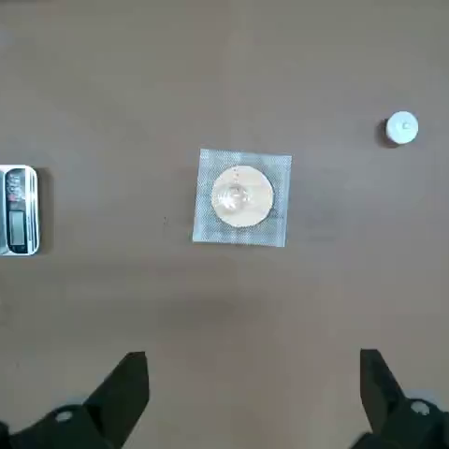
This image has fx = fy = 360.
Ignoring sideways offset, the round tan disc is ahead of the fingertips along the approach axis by 343 mm.
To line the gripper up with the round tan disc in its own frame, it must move 61 mm up.
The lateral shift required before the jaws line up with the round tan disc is 40 mm left.
